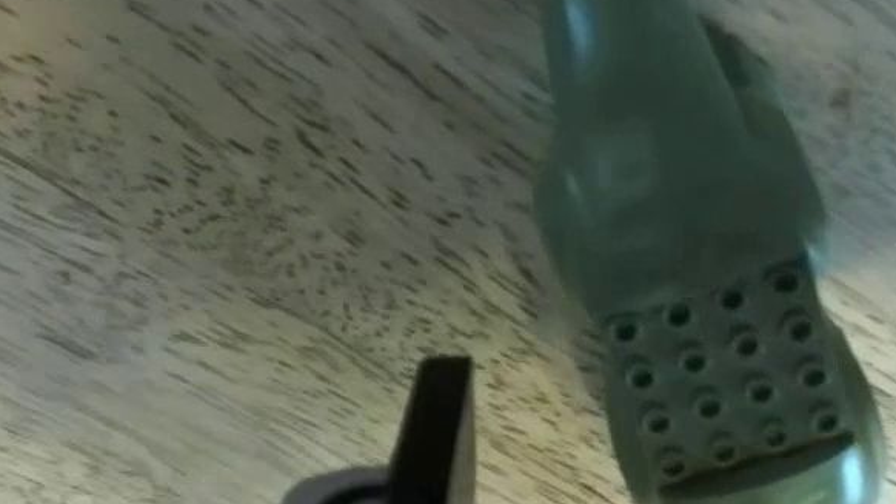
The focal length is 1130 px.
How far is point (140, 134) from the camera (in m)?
0.20
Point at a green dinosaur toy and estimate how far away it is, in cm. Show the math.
Location: (678, 208)
Opposite edges: (552, 268), (815, 179)
Size in pixels = √((815 - 552)² + (268 - 179)²) = 278 px
Physical size ≈ 4.0 cm
Distance from the camera = focal length × physical size / size in pixels = 1130 × 4.0 / 278 = 16.3 cm
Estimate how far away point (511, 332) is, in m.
0.22
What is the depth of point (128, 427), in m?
0.23
